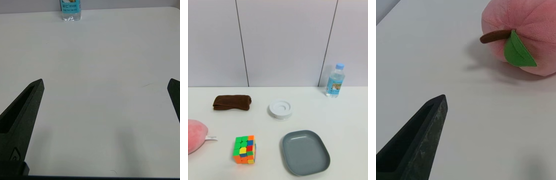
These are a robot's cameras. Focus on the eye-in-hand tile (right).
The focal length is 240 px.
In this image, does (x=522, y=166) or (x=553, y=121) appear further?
(x=553, y=121)

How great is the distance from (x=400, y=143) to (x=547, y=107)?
0.178 meters

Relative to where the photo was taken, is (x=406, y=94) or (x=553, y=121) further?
(x=406, y=94)

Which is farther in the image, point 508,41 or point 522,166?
point 508,41

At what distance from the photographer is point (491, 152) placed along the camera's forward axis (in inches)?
8.06

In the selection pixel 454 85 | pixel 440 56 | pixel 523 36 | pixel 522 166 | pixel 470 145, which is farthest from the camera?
pixel 440 56

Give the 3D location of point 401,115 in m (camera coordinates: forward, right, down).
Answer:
(0.260, -0.065, 0.027)

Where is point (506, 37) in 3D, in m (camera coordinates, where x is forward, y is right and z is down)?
(0.250, 0.043, -0.055)

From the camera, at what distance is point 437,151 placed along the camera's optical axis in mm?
216

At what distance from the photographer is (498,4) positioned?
259 mm

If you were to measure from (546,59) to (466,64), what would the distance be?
114 mm

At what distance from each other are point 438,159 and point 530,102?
0.358ft

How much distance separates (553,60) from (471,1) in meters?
0.290

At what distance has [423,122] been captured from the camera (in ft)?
0.338

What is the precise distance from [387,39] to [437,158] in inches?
9.76

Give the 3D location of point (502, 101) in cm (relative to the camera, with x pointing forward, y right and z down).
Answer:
(25.1, 3.9, 1.2)

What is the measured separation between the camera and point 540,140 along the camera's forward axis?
0.204m

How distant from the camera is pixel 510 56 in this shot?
0.809 feet

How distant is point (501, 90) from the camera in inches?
10.49

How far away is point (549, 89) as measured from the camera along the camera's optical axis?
0.835ft

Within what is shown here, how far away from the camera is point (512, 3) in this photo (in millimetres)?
247

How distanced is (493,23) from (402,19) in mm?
240

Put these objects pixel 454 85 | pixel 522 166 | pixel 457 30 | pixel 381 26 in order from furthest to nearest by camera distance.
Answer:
pixel 381 26, pixel 457 30, pixel 454 85, pixel 522 166
